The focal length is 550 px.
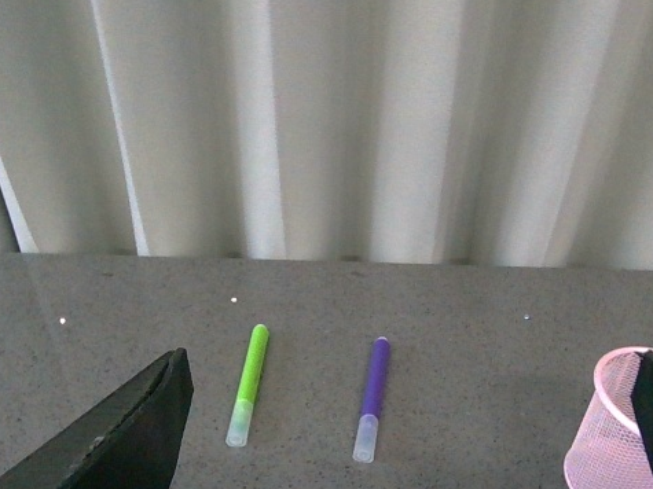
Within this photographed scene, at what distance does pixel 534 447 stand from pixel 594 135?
13.35 inches

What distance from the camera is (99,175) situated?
0.647m

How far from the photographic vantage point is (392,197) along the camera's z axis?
0.616m

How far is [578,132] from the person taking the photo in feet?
1.813

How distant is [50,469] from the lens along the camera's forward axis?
69mm

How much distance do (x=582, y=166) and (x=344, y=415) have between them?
14.81 inches

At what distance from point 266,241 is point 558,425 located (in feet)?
1.218

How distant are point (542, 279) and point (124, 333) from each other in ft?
1.505

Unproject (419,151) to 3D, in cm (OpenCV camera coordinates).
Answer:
(9.9, -9.7, 57.5)

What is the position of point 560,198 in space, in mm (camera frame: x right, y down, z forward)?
(260, -51, 596)

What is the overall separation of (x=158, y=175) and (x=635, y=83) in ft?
1.708

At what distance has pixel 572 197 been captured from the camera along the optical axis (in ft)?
1.986

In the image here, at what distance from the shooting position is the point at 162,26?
535mm

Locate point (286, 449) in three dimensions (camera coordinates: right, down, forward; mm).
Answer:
(-30, 157, 418)

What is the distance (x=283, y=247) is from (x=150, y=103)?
0.211 m

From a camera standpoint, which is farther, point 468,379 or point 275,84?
point 275,84

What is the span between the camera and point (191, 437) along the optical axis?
428 mm

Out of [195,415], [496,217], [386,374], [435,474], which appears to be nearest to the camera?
[435,474]

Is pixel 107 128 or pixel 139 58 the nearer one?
pixel 139 58

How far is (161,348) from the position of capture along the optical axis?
0.519 m

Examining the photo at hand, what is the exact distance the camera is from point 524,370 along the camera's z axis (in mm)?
496

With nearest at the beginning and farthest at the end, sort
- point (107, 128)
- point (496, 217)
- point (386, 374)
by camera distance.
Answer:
1. point (386, 374)
2. point (107, 128)
3. point (496, 217)

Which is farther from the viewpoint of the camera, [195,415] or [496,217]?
[496,217]
